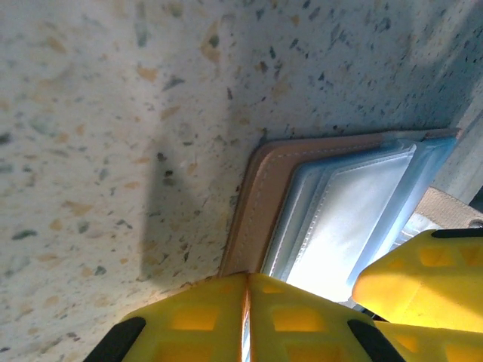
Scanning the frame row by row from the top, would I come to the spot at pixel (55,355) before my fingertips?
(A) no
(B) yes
(A)
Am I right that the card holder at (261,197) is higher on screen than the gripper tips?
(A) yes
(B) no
(A)
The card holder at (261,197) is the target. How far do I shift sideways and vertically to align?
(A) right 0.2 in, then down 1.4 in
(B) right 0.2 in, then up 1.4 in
(B)
